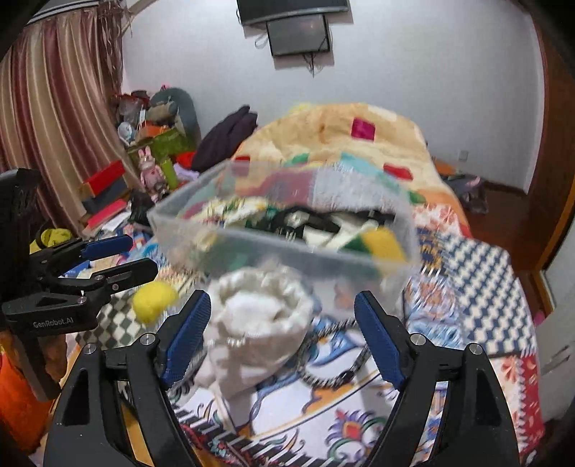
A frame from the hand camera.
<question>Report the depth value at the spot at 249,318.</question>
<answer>Roughly 139 mm from the viewpoint.</answer>
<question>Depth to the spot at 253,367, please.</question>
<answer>Approximately 132 mm.</answer>
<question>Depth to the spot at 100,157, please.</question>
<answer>Roughly 1290 mm from the viewpoint.</answer>
